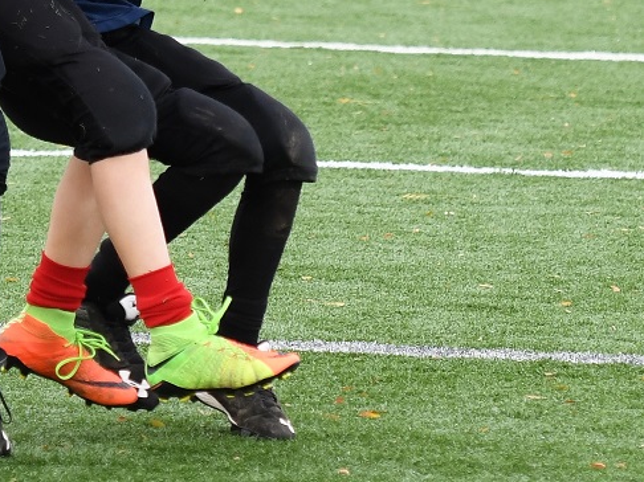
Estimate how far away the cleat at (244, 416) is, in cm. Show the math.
Edges: (194, 398), (295, 436)
Actual size ≈ 17.3 cm
Apparent size = √((295 − 194)² + (436 − 398)²) = 108 px
Focal length ≈ 5800 px
Depth = focal length × actual size ÷ apparent size = 5800 × 17.3 ÷ 108 = 929.1 cm
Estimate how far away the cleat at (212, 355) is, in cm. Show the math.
Edges: (144, 378), (300, 360)
Actual size ≈ 25.1 cm
Apparent size = √((300 − 144)² + (378 − 360)²) = 157 px
Depth = focal length × actual size ÷ apparent size = 5800 × 25.1 ÷ 157 = 927.3 cm
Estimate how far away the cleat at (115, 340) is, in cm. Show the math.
Edges: (89, 300), (140, 385)
Actual size ≈ 16.3 cm
Apparent size = √((140 − 89)² + (385 − 300)²) = 99 px
Depth = focal length × actual size ÷ apparent size = 5800 × 16.3 ÷ 99 = 954.9 cm
